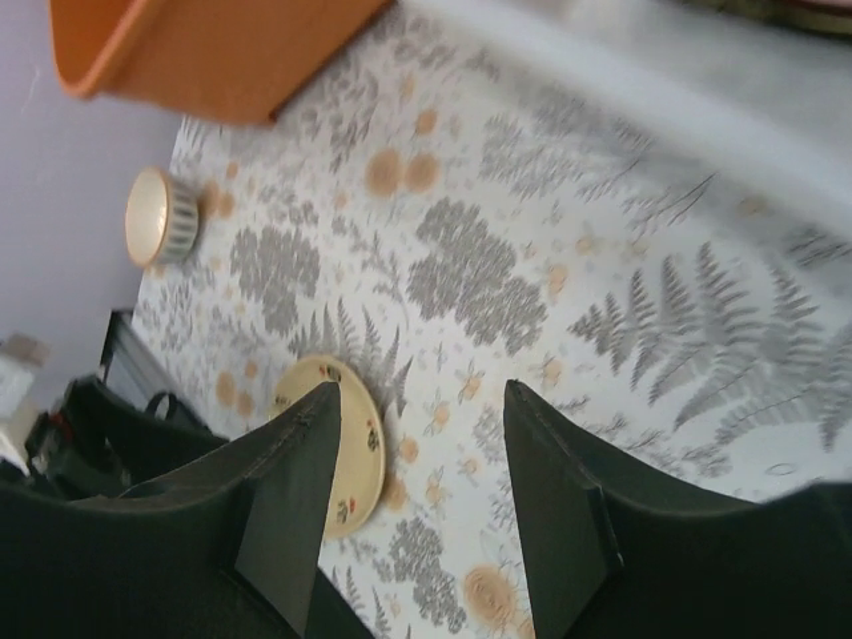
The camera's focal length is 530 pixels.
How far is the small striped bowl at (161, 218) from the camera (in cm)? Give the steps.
True span ≈ 10.0 cm
Edges: (161, 171), (161, 262)
Span in pixels = 262 - 171 = 91 px
Distance from the camera = focal length · true span / span in pixels = 530 · 10.0 / 91 = 58.2 cm
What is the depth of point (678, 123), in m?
0.169
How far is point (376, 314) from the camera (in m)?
0.427
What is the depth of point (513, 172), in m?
0.350
